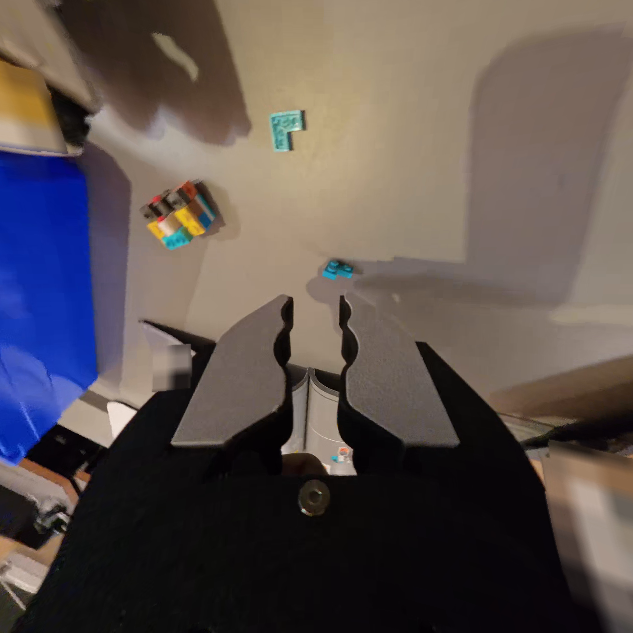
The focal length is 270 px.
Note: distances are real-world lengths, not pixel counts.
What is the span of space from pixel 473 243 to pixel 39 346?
320 mm

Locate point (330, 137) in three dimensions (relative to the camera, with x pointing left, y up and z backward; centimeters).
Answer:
(-0.7, 8.8, -13.1)

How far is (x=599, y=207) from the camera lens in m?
0.118

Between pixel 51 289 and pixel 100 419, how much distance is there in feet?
1.037

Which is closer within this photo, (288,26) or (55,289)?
(288,26)

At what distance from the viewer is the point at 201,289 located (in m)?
0.208

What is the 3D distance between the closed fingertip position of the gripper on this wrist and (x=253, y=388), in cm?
7.6

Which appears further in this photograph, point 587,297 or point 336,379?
point 336,379

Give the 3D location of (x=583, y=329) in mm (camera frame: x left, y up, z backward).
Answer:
(-150, -7, -149)

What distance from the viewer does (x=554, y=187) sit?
4.67 inches

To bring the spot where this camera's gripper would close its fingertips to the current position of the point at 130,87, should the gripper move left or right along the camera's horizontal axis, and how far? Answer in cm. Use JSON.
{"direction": "left", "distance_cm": 9.8}

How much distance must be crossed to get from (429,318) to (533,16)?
132 mm

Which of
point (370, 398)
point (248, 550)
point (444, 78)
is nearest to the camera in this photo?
point (248, 550)

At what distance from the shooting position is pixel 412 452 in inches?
2.44

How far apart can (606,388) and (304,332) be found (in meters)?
0.196

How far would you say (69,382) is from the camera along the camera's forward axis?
28.0cm

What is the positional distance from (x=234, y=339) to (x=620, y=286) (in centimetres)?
18.7

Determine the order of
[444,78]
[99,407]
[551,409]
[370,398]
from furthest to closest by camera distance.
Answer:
[99,407] → [551,409] → [444,78] → [370,398]

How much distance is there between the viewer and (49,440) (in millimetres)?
1497

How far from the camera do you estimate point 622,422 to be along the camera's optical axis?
0.175 m

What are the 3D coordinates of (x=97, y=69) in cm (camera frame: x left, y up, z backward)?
(11.6, 13.1, -14.1)

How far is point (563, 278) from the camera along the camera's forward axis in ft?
0.451

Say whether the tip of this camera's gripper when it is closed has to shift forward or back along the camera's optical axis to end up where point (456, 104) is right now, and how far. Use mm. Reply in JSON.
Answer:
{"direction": "back", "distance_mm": 32}

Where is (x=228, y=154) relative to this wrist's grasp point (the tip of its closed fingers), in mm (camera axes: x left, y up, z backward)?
(48, 81, -3)

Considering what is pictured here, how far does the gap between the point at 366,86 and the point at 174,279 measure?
179mm

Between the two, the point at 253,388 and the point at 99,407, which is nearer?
the point at 253,388

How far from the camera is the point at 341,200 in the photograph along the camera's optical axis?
5.73 inches
